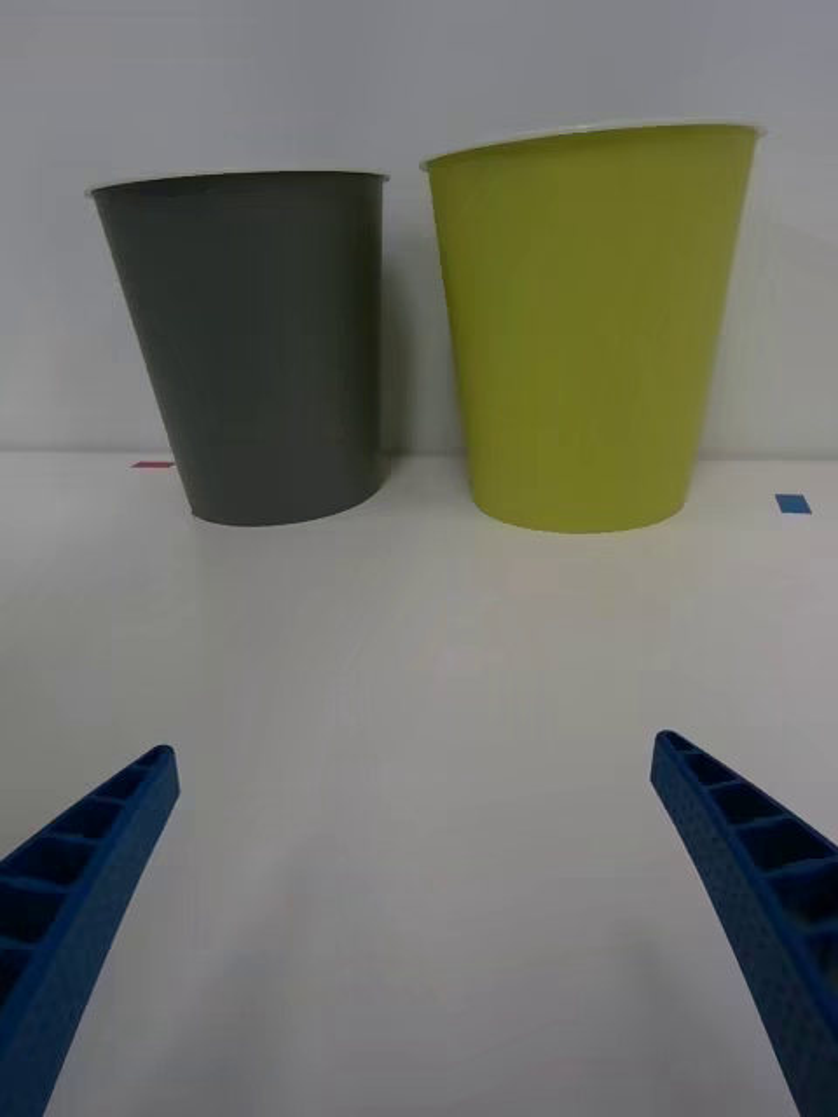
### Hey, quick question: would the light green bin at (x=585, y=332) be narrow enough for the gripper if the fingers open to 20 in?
yes

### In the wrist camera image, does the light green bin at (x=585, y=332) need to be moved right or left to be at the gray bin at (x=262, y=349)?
left

